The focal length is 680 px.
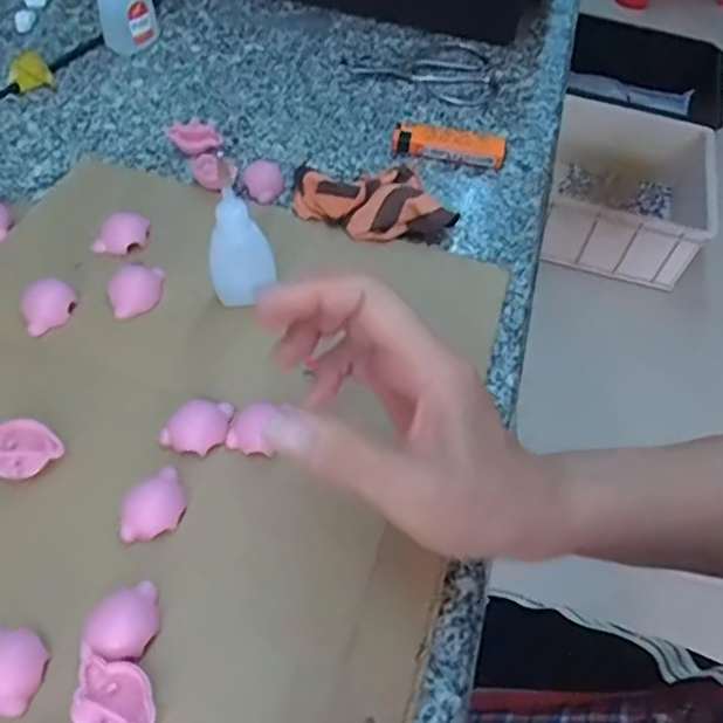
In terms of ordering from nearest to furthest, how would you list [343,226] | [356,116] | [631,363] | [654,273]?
[343,226] → [356,116] → [654,273] → [631,363]

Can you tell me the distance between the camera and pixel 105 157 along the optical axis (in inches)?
18.25

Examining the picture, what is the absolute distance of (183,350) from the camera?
372 mm

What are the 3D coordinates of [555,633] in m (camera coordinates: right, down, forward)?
(0.129, 0.181, 0.454)

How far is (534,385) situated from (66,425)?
1.379m

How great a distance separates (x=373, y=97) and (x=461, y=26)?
0.349 feet

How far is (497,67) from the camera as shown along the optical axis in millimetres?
543

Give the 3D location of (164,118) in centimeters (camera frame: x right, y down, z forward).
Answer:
(-14.1, -17.4, 48.8)

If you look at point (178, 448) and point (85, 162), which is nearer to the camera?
point (178, 448)

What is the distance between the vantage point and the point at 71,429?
0.343 meters

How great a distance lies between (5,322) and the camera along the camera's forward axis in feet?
1.209

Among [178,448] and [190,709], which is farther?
[178,448]

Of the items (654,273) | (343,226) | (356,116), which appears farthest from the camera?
(654,273)

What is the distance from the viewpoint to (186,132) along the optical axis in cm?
46.1

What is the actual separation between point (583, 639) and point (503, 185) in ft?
1.011

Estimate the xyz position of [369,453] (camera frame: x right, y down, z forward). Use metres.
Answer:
(0.003, 0.033, 0.246)

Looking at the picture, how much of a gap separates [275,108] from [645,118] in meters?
1.150

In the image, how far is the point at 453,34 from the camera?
1.829ft

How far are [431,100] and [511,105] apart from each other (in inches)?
2.44

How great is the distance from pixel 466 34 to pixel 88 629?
50.7 cm

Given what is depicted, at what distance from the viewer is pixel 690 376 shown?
60.74 inches

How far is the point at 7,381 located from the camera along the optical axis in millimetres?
351
